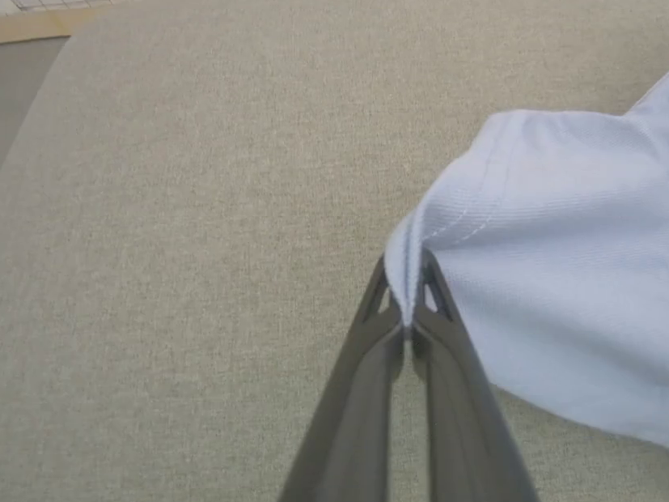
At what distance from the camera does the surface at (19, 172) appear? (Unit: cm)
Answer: It's 32 centimetres away.
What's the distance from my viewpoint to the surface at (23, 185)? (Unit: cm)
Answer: Somewhere near 31 centimetres.
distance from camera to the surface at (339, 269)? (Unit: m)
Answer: Its depth is about 0.23 metres.
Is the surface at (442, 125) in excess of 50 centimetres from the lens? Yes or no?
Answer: No.
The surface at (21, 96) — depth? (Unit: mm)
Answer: Roughly 890 millimetres.
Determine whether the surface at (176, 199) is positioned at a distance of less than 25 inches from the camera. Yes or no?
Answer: Yes.
